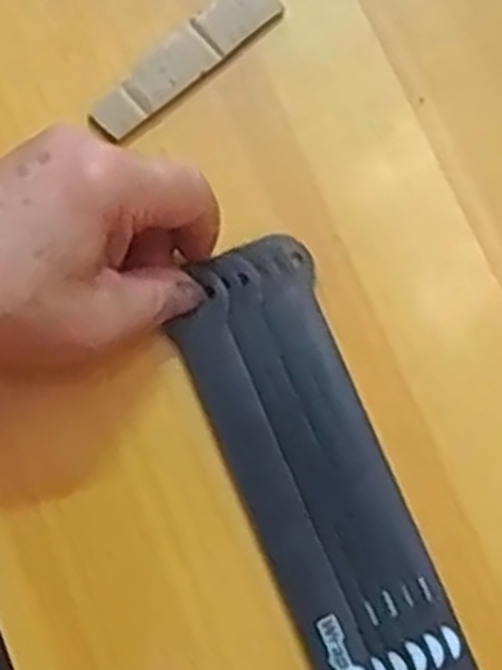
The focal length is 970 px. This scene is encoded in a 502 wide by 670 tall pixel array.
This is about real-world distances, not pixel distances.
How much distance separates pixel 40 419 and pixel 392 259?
146 millimetres

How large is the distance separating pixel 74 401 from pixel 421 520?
132 mm

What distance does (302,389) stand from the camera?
0.36m

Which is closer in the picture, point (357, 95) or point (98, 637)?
point (98, 637)

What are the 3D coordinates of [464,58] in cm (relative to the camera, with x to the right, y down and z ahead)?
(8.5, -11.1, 39.7)

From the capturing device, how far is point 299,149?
0.38 m

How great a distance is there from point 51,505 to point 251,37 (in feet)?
0.65

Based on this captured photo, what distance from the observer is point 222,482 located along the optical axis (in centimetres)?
36.6

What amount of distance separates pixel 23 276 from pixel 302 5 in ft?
0.58

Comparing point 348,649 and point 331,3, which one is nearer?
point 348,649

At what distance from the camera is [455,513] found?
1.188ft

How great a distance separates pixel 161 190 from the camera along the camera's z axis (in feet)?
1.02

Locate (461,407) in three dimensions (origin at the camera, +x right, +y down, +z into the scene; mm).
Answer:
(75, 26, 367)

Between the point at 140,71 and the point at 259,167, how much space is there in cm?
6.0

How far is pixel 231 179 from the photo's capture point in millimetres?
376

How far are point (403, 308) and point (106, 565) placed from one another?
145mm

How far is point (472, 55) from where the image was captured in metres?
0.40

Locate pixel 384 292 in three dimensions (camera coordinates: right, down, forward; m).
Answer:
(0.050, -0.016, 0.374)

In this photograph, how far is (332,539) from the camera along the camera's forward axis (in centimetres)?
35.9

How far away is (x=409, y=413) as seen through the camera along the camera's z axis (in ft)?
1.20
